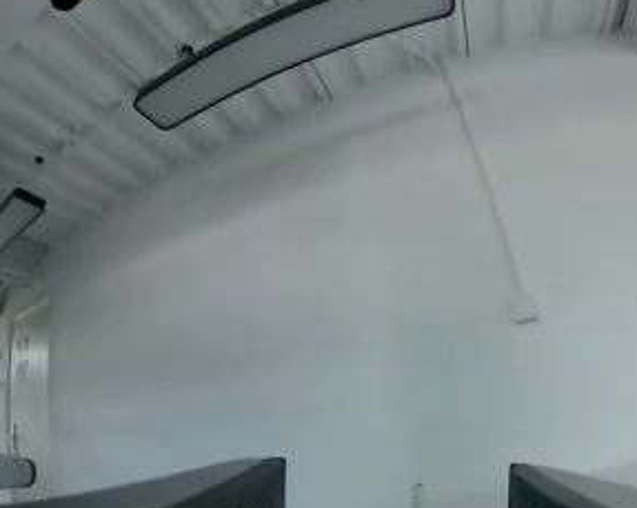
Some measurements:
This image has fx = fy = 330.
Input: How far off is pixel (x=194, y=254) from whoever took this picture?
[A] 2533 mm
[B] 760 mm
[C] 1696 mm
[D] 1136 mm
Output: C
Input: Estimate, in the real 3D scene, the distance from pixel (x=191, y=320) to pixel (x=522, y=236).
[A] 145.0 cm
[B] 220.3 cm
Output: A
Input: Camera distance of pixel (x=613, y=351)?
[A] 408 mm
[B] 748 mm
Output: B
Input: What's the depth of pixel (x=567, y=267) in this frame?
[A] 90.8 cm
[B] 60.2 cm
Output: A
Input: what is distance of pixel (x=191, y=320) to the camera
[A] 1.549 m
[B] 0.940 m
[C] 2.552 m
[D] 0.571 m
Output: A
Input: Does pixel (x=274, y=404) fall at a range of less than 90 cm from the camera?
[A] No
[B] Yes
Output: A
